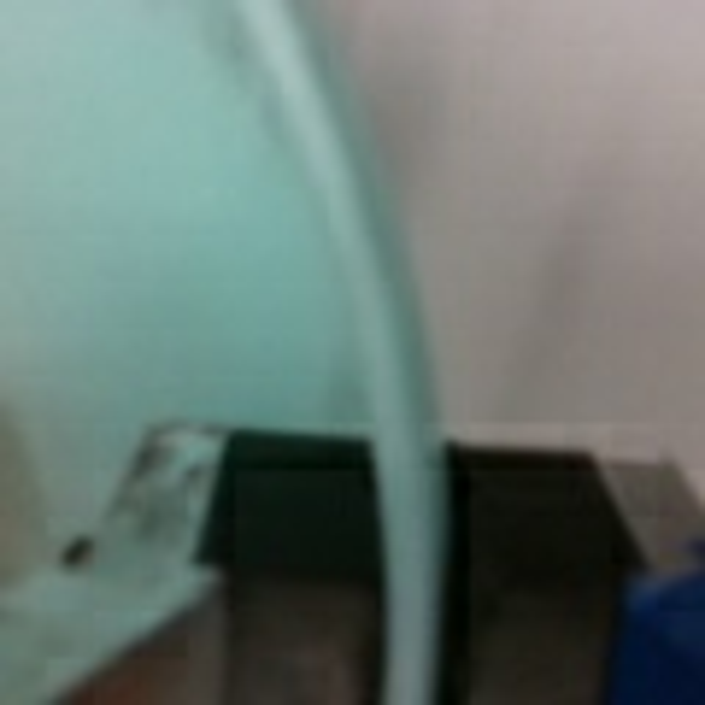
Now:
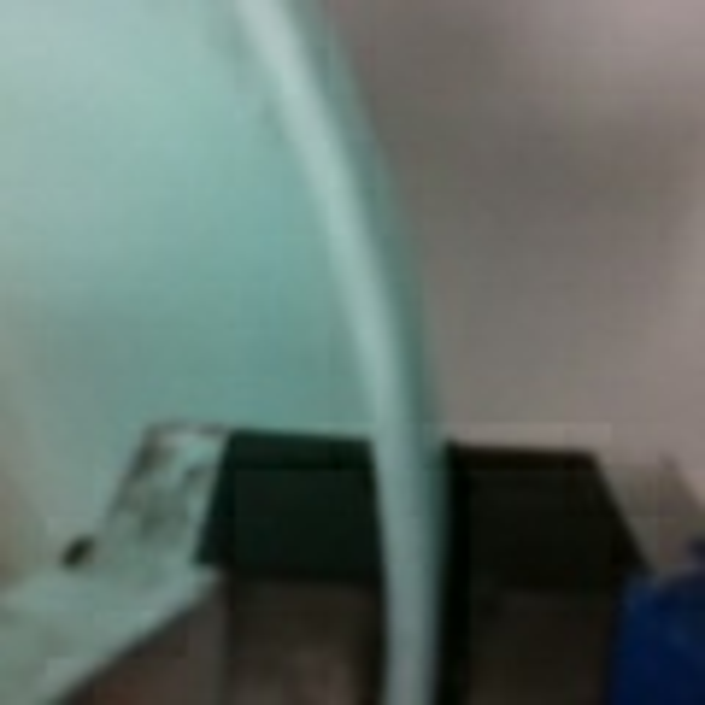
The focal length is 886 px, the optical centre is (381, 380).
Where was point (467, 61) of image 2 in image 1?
out of view
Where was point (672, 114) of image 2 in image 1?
out of view
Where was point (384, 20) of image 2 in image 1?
out of view
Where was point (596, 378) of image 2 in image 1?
out of view
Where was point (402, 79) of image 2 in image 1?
out of view
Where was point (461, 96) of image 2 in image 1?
out of view
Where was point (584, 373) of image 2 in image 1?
out of view
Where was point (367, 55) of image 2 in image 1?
out of view
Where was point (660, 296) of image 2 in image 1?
out of view
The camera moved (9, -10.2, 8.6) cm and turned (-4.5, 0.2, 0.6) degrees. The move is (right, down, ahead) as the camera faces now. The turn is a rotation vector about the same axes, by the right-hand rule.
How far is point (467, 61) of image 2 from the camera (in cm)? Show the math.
Same point in image 1: out of view, so can't triangulate
Depth by eye ≈ 16.1 cm
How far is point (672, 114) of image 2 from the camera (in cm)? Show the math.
Same point in image 1: out of view, so can't triangulate
Depth by eye ≈ 16.1 cm
